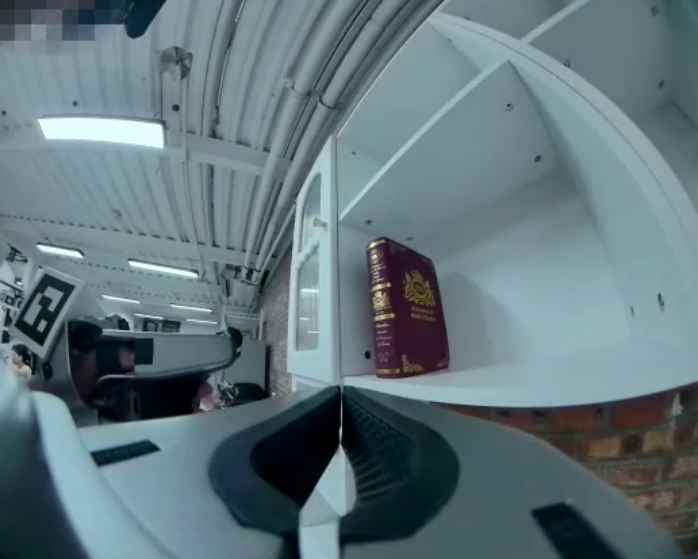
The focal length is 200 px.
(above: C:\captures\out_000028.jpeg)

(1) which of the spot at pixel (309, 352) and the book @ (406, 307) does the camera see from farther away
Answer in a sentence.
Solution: In terms of distance to the camera, between the spot at pixel (309, 352) and the book @ (406, 307) the larger belongs to the spot at pixel (309, 352).
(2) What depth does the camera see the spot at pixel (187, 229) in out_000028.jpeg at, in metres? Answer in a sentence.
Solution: The spot at pixel (187, 229) in out_000028.jpeg appears at a camera distance of 2.32 m.
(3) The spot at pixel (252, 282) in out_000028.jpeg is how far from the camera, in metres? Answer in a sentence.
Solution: The estimated depth of the spot at pixel (252, 282) in out_000028.jpeg from the camera is 3.02 m.
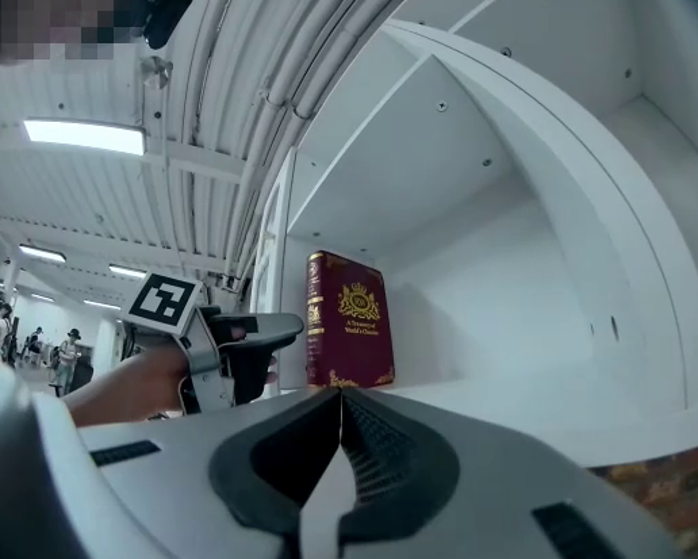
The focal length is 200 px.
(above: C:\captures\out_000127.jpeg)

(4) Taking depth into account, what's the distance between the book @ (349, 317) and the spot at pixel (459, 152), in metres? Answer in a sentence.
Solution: The segment joining the book @ (349, 317) and the spot at pixel (459, 152) has a length of 0.30 m.
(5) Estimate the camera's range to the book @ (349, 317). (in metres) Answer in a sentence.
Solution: The distance between the lens and the book @ (349, 317) is 0.32 m.
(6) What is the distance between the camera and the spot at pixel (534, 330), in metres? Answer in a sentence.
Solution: From the lens, the spot at pixel (534, 330) is about 0.22 m away.
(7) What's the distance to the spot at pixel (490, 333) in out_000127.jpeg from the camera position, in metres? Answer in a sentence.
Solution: The distance between the lens and the spot at pixel (490, 333) in out_000127.jpeg is 0.27 m.
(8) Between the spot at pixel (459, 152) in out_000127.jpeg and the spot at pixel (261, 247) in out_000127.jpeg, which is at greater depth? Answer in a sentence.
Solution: Of the spot at pixel (459, 152) in out_000127.jpeg and the spot at pixel (261, 247) in out_000127.jpeg, the camera is farther from the spot at pixel (261, 247) in out_000127.jpeg.
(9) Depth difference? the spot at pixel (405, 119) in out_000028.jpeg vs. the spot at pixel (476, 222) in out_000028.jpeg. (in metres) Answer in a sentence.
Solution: Taking the spot at pixel (476, 222) in out_000028.jpeg as the reference, the spot at pixel (405, 119) in out_000028.jpeg is farther away by 0.08 m.
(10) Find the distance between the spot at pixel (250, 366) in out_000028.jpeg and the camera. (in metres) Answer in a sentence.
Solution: The range from the camera to the spot at pixel (250, 366) in out_000028.jpeg is 2.11 m.
